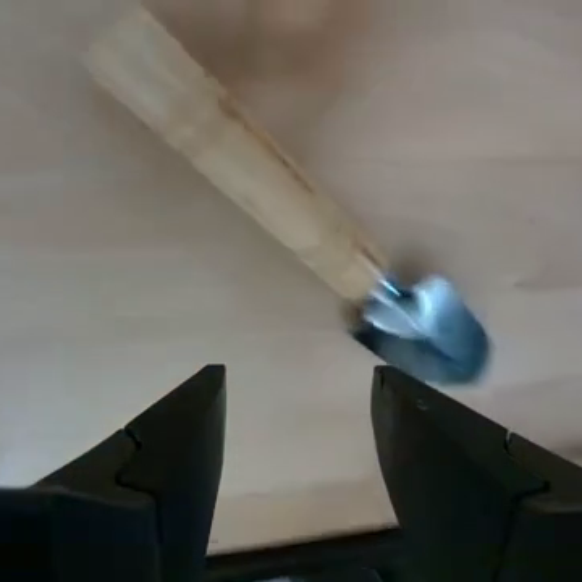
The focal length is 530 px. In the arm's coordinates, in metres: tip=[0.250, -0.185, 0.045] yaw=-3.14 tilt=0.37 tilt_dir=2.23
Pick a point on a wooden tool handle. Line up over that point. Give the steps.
Wooden tool handle: pixel (141, 65)
Where the gripper would land: (239, 249)
Offset right in the picture ~ -0.022 m
Offset up in the picture ~ 0.052 m
Picture right, in the arm's axes = (cos(yaw), sin(yaw)) = (cos(-3.14), sin(-3.14)) = (-1.000, -0.002)
Picture up, in the arm's axes = (-sin(yaw), cos(yaw)) = (0.002, -1.000)
Move = offset right * picture right + offset up * picture up = -0.022 * (-1.000, -0.002) + 0.052 * (0.002, -1.000) = (0.022, -0.052) m
Target = tip + move = (0.250, -0.185) + (0.022, -0.052) = (0.272, -0.237) m
Length of the move = sqrt(0.022**2 + (-0.052)**2) = 0.056 m
Lined up to begin with (within 0.02 m)? 0.056 >= 0.02, so no
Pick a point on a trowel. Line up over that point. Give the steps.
Trowel: pixel (414, 324)
Where the gripper would land: (239, 249)
Offset right in the picture ~ 0.054 m
Offset up in the picture ~ -0.027 m
Picture right, in the arm's axes = (cos(yaw), sin(yaw)) = (cos(-3.14), sin(-3.14)) = (-1.000, -0.002)
Picture up, in the arm's axes = (-sin(yaw), cos(yaw)) = (0.002, -1.000)
Move = offset right * picture right + offset up * picture up = 0.054 * (-1.000, -0.002) + (-0.027) * (0.002, -1.000) = (-0.054, 0.027) m
Target = tip + move = (0.250, -0.185) + (-0.054, 0.027) = (0.196, -0.158) m
Length of the move = sqrt((-0.054)**2 + 0.027**2) = 0.060 m
Lined up to begin with (within 0.02 m)? 0.060 >= 0.02, so no
